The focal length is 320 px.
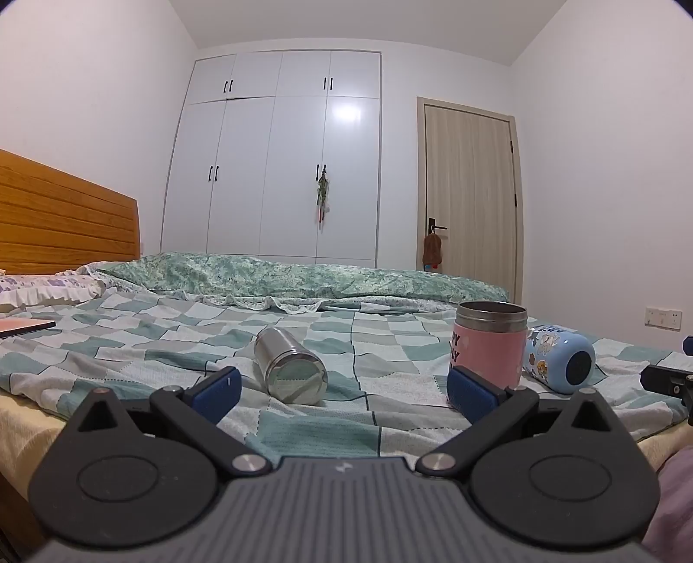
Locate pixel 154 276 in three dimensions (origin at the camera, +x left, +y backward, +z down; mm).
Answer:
(786, -1162, -52)

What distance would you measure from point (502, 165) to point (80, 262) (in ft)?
10.027

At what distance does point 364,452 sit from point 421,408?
0.349ft

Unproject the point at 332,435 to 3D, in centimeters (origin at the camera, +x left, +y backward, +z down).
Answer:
(1.0, -23.0, 11.1)

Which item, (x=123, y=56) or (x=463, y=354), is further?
(x=123, y=56)

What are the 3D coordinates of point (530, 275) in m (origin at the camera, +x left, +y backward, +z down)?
(-1.497, -2.320, -0.114)

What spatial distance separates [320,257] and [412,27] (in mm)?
2188

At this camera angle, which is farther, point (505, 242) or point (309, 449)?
point (505, 242)

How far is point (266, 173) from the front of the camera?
231.1cm

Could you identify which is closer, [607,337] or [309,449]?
[309,449]

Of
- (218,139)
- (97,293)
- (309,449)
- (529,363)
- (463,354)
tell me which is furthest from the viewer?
(218,139)

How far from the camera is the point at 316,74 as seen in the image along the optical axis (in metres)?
2.290

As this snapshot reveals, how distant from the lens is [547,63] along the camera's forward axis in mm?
1718

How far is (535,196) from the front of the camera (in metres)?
2.221

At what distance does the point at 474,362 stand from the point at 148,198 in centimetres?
250.6

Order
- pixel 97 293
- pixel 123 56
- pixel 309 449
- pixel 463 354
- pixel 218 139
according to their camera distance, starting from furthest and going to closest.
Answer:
1. pixel 218 139
2. pixel 123 56
3. pixel 97 293
4. pixel 463 354
5. pixel 309 449

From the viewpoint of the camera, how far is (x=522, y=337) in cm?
29.6

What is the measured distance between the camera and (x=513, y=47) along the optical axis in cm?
204.2

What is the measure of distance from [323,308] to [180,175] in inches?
80.24

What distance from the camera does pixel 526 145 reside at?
2.283m

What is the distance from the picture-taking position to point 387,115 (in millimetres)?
2322

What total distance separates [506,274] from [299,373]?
2489 millimetres

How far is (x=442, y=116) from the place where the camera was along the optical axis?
7.658ft
